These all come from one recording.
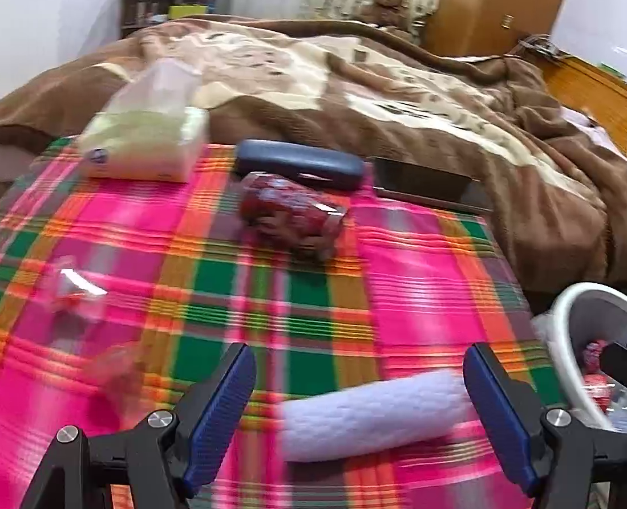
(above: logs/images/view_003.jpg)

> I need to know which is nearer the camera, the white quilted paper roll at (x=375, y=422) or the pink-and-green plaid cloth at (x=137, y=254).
the white quilted paper roll
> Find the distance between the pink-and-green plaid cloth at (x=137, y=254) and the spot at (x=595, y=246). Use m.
0.878 m
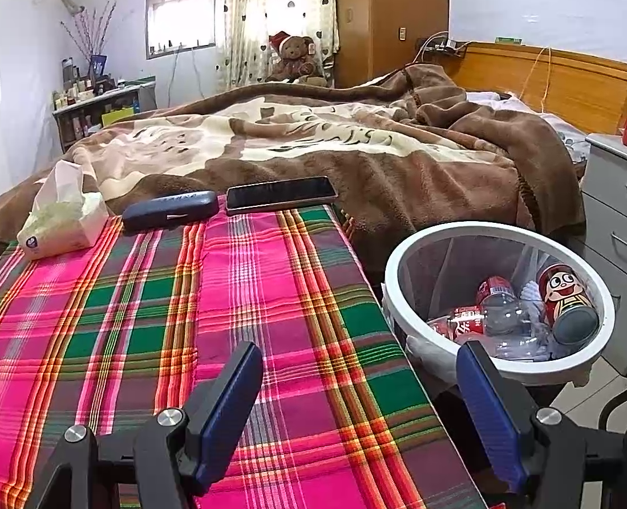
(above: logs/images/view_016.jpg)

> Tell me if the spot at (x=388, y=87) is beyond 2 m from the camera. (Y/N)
N
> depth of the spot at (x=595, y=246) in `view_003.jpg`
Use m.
0.630 m
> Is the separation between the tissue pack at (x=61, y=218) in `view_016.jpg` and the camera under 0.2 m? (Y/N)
N
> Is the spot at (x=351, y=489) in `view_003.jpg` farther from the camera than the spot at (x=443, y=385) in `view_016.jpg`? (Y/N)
N
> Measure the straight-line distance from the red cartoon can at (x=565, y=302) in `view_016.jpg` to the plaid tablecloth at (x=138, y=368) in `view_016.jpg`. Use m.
0.373 m
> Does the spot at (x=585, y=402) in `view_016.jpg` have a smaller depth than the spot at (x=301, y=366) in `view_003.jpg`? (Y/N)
N
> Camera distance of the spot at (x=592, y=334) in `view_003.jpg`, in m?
0.347 m
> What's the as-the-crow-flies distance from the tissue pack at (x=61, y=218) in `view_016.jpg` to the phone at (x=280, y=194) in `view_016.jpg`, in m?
0.328 m
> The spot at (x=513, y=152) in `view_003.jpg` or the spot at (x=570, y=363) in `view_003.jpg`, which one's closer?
the spot at (x=570, y=363) in `view_003.jpg`
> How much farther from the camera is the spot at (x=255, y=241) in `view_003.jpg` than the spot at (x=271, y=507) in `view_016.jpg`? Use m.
0.148 m
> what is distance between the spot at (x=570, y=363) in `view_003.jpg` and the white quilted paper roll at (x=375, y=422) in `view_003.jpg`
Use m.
0.200 m
